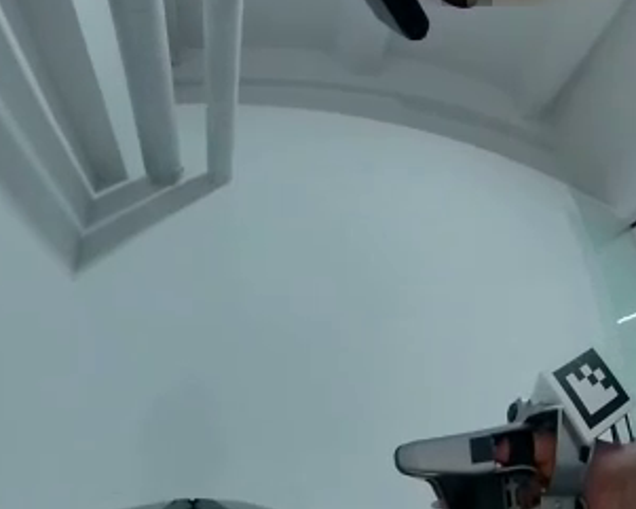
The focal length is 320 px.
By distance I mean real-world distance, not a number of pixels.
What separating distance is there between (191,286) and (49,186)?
1.821ft

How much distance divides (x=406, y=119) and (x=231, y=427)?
2.103 m

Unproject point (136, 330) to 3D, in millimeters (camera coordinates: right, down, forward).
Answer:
(-556, 219, 857)

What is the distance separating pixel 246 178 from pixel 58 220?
28.86 inches

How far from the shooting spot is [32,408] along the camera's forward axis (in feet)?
1.835

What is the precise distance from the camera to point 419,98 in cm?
237.4

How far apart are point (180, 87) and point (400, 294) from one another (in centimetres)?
159.3

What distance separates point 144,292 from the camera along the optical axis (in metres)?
0.934

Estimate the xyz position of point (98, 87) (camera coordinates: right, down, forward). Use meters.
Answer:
(-0.615, -0.567, 0.827)

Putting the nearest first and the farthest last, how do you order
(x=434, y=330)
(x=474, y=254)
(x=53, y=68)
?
(x=53, y=68) < (x=434, y=330) < (x=474, y=254)

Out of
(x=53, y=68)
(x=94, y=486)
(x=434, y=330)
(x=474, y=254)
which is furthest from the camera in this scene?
(x=474, y=254)

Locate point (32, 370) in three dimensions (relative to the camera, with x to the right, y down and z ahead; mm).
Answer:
(-764, 281, 591)

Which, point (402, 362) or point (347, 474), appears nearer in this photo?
point (347, 474)

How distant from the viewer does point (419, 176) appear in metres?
1.583

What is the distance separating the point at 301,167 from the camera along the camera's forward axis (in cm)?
140.8

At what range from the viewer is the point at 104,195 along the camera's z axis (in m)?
1.100

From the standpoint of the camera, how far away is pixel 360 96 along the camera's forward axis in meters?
2.159

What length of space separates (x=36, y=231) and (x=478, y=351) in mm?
1520

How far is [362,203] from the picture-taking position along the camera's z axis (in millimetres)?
1379

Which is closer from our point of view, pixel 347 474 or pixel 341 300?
pixel 347 474

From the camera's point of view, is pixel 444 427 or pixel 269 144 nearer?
pixel 444 427

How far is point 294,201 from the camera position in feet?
4.245

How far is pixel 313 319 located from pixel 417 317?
384mm
